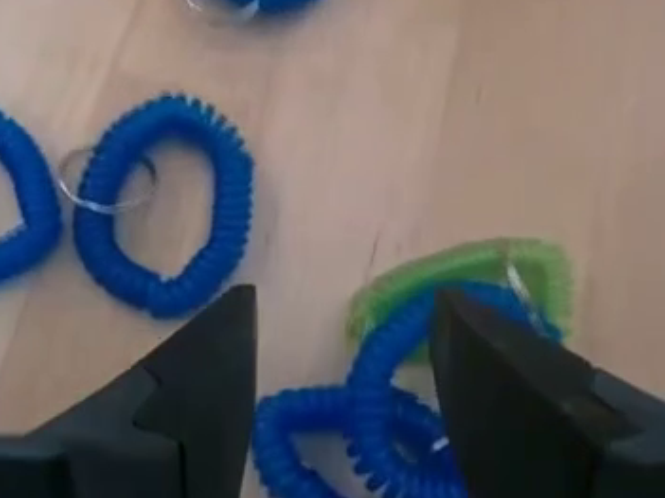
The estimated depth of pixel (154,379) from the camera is 70 mm.
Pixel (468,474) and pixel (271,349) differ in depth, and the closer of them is pixel (468,474).
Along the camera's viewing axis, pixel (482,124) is 181 mm out.
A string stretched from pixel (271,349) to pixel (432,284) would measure 43 mm.
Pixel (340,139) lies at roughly 172 mm from the camera.
